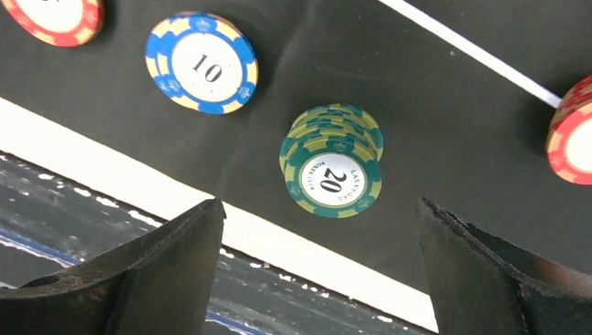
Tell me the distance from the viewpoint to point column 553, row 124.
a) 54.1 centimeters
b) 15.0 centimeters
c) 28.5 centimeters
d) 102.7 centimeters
b)
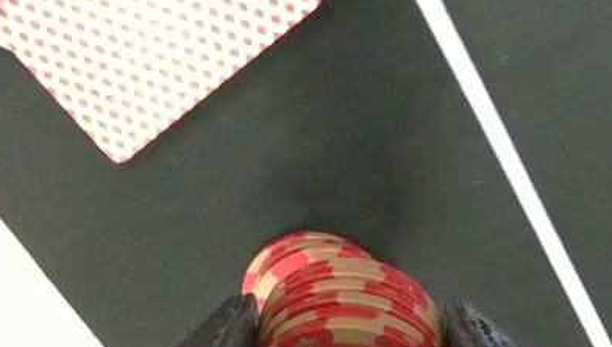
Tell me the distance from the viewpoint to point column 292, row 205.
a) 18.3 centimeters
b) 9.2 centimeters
a)
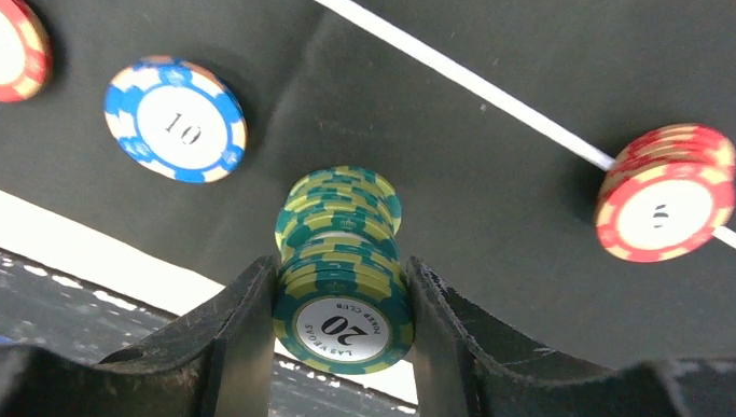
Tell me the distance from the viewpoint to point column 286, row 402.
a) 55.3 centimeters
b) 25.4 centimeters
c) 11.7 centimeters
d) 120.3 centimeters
b)
